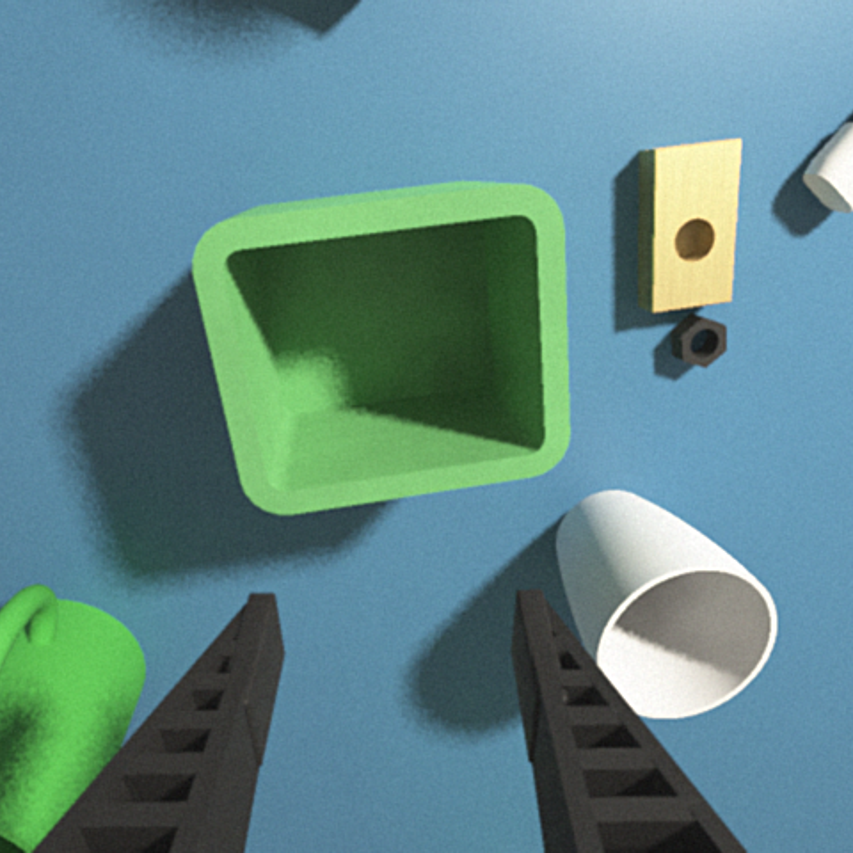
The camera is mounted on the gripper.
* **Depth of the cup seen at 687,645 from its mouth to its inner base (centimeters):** 7
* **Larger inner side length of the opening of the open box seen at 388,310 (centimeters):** 9
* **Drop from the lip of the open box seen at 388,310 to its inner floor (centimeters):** 7
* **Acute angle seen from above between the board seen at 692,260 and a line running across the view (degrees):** 84
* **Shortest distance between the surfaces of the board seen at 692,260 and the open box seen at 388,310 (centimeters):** 6
